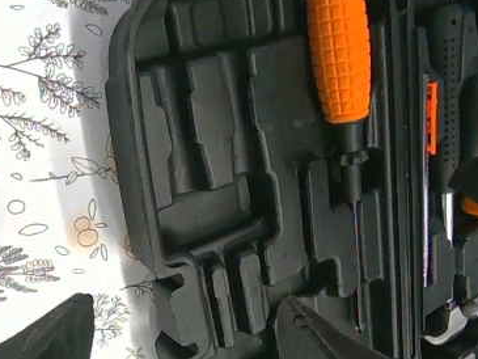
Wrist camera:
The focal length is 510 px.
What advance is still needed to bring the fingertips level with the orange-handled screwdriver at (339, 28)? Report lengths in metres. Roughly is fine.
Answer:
~0.13 metres
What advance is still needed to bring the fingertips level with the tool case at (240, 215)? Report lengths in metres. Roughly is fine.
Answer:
~0.08 metres
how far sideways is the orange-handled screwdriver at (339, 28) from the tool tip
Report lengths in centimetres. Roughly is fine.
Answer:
Right by 7 centimetres
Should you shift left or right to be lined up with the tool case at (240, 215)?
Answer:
Right
